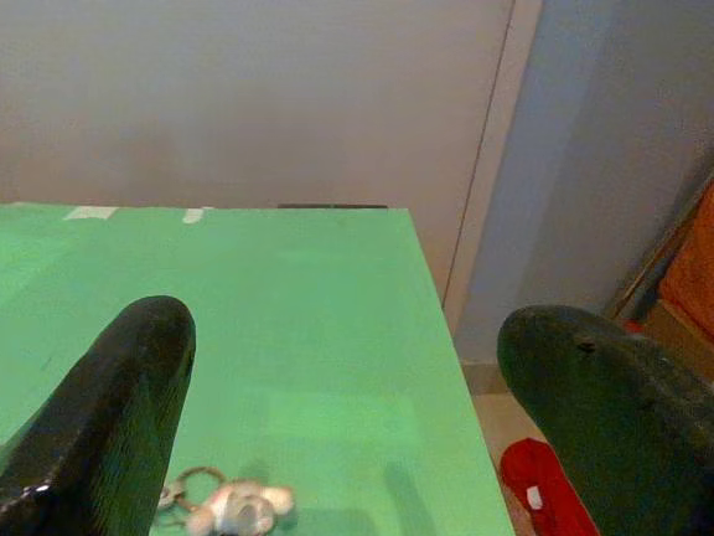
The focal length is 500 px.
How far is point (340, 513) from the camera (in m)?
0.24
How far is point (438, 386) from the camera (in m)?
0.32
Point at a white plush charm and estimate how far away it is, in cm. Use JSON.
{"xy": [244, 508], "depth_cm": 22.9}
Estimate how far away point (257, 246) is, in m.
0.47
